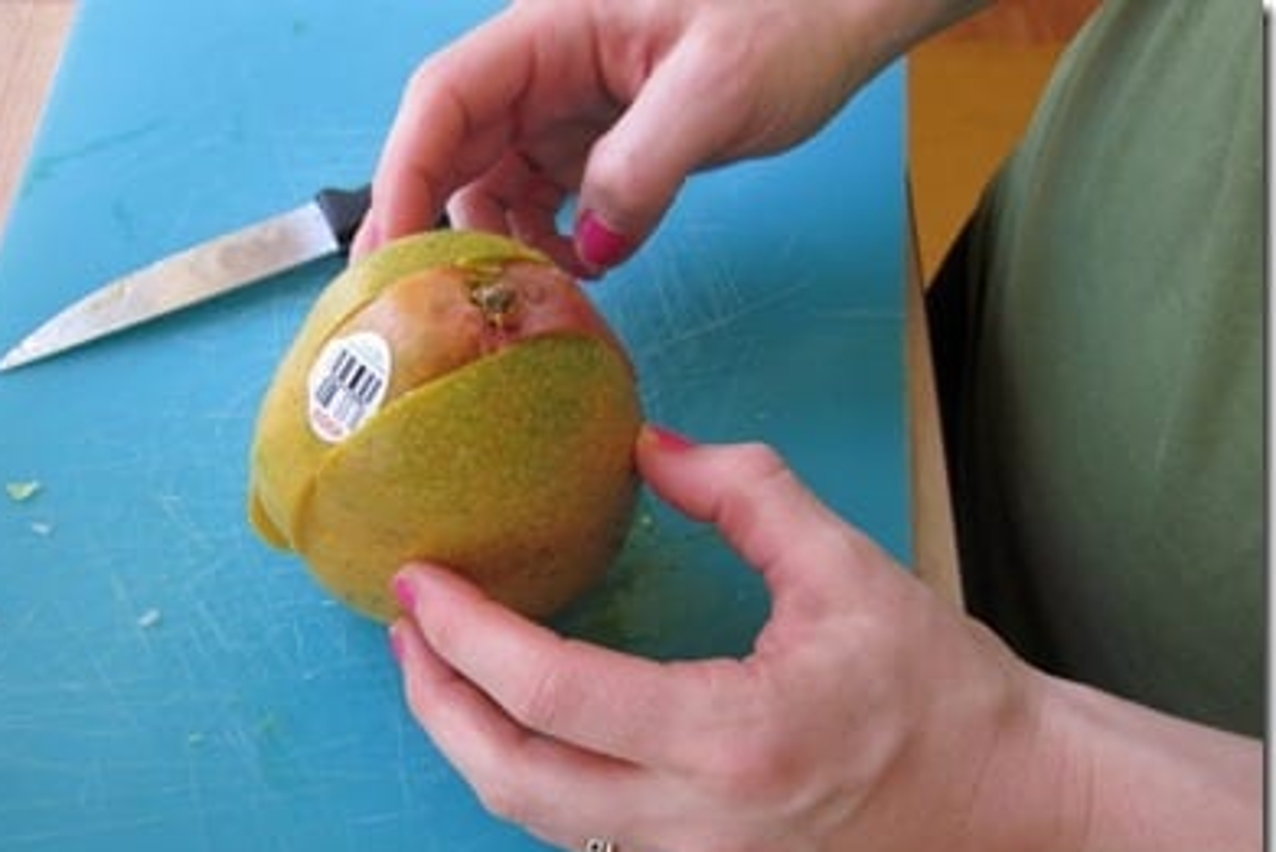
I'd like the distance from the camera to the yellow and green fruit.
It's 50 cm away.
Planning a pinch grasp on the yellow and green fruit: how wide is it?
It's about 9 cm across.
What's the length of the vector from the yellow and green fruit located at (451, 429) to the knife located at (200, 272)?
Just about 16 cm.
